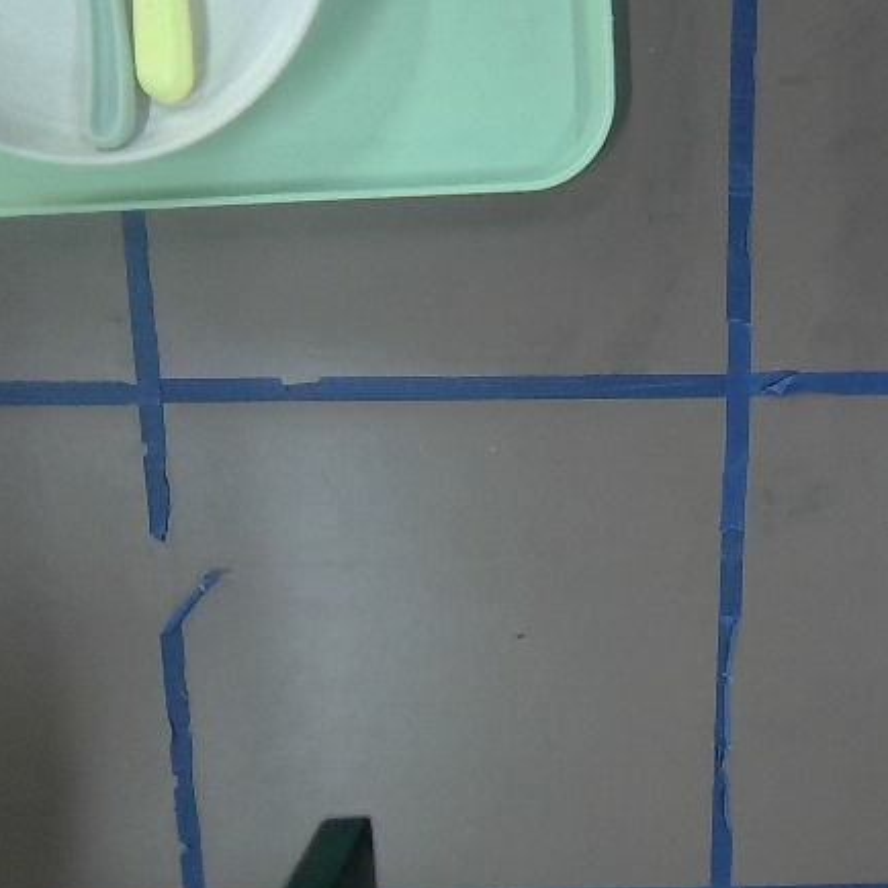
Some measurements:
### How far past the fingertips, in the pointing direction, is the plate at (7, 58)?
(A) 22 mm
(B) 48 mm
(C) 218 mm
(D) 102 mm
C

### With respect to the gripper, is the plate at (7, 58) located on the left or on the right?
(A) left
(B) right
A

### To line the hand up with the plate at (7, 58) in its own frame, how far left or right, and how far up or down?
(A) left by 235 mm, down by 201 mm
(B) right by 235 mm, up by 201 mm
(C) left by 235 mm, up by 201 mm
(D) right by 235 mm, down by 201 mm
C

